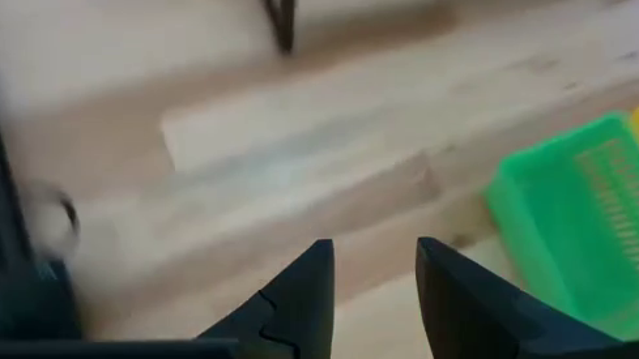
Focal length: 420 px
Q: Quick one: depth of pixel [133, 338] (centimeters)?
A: approximately 28.4 cm
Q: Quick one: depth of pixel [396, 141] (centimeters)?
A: approximately 34.0 cm
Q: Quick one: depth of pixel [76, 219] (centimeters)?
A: approximately 30.0 cm
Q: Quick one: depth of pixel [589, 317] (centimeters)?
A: approximately 31.9 cm
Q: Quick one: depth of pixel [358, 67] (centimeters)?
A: approximately 35.3 cm
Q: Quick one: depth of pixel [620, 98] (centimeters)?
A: approximately 37.6 cm
